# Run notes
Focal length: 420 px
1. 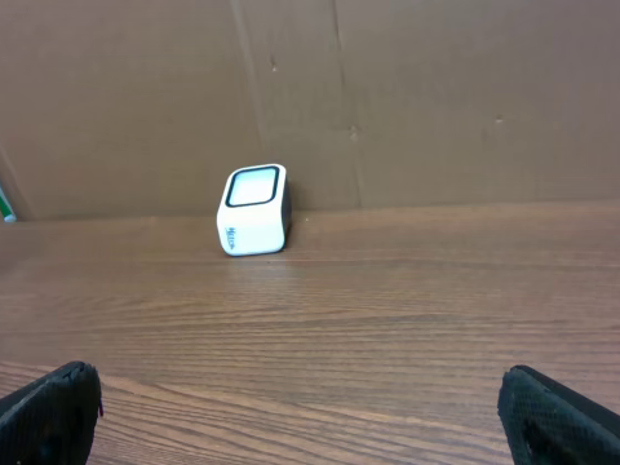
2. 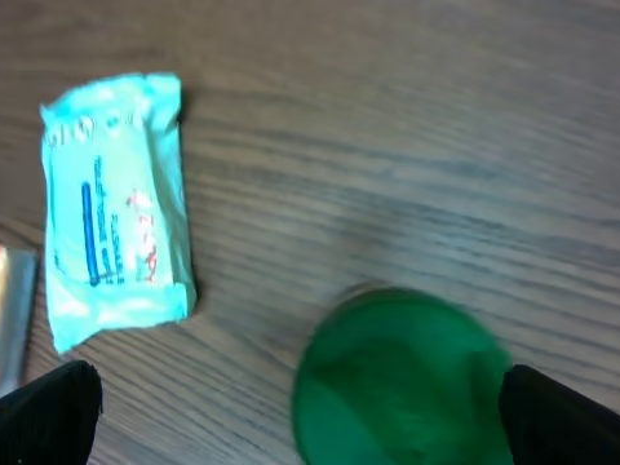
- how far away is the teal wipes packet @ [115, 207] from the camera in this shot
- 19.0 centimeters
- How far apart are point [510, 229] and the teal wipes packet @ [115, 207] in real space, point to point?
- 18.3 centimeters
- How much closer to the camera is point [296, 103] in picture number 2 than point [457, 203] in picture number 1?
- 39.4 centimeters
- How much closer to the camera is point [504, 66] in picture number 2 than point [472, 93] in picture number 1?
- 33.3 centimeters
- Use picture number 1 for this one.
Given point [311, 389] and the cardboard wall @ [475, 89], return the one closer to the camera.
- Point [311, 389]
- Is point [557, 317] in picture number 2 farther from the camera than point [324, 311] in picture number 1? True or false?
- False
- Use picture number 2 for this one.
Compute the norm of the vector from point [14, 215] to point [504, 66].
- 26.9 centimeters
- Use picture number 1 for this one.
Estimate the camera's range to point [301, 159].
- 65.2 centimeters
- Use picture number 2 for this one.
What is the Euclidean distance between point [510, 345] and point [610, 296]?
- 4.9 centimeters
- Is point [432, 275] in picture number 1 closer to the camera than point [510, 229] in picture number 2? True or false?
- False
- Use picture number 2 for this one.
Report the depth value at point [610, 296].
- 18.8 centimeters
